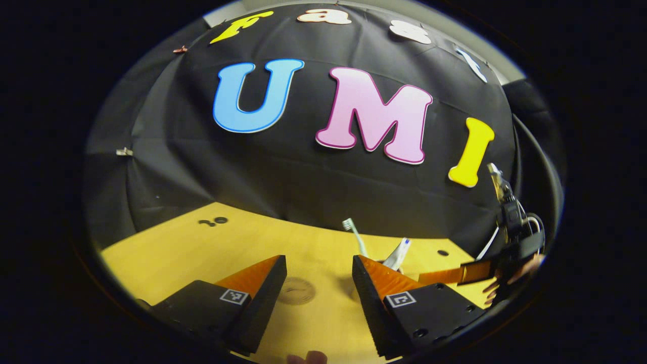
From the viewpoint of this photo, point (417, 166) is 0.50 m away.
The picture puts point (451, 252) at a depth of 0.47 m.
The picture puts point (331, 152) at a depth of 0.50 m.
